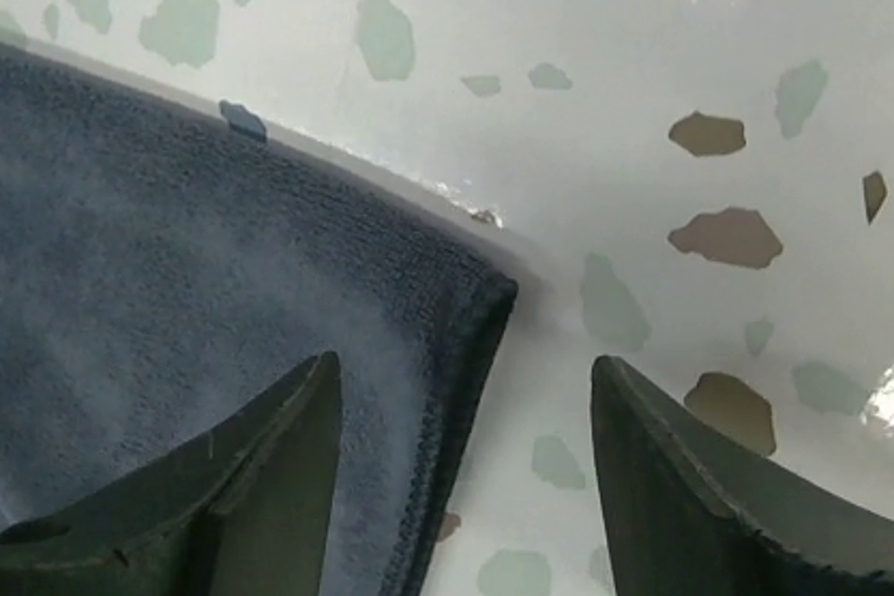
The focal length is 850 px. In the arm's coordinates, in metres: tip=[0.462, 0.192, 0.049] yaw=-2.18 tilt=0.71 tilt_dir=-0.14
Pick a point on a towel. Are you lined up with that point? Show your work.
Towel: at (37, 266)
Where the gripper would land if lowered vertically: (530, 315)
Gap right in the image ≈ -0.139 m
Gap up in the image ≈ 0.000 m
Image right, in the arm's axes = (cos(yaw), sin(yaw)) = (cos(-2.18), sin(-2.18)) = (-0.572, -0.820)
Image up, in the arm's axes = (-sin(yaw), cos(yaw)) = (0.820, -0.572)
Move = gap right · image right + gap up · image up = -0.139 · (-0.572, -0.820) + 0.000 · (0.820, -0.572) = (0.080, 0.114) m
New position = tip + move = (0.462, 0.192) + (0.080, 0.114) = (0.542, 0.306) m
Length of the move = √(0.080² + 0.114²) = 0.139 m
Lined up (within 0.02 m)? 0.139 ≥ 0.02, so no
